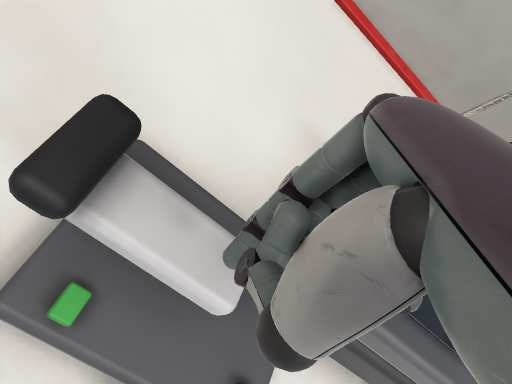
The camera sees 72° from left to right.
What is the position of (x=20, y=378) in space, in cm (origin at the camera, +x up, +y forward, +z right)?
(-11.7, 21.9, -14.8)

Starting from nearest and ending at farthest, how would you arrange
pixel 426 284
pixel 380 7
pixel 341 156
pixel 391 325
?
pixel 426 284 < pixel 341 156 < pixel 391 325 < pixel 380 7

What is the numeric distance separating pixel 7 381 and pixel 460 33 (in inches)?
111.28

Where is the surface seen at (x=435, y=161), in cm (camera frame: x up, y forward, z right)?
(0.7, 8.1, 4.2)

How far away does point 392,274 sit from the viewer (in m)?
0.079

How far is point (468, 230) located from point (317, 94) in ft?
1.525

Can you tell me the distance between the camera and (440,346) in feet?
1.043

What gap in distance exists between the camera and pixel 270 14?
0.498 m

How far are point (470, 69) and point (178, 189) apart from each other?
9.176 feet

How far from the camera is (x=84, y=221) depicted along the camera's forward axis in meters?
0.192

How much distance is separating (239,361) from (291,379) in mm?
81

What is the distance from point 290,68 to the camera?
485 mm

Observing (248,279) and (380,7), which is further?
(380,7)

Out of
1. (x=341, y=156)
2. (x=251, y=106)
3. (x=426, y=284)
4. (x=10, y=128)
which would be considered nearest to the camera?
(x=426, y=284)

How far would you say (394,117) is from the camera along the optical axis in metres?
0.104

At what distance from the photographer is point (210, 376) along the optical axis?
0.863ft

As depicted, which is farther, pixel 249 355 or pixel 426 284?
pixel 249 355

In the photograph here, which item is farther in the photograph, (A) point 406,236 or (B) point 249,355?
(B) point 249,355

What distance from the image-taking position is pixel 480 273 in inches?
2.35

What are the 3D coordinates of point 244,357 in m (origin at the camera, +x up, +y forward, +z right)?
(-0.134, 0.283, -0.009)

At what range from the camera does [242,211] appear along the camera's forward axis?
360mm

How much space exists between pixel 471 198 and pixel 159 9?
0.400 meters

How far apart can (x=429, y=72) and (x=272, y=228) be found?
2.878 meters
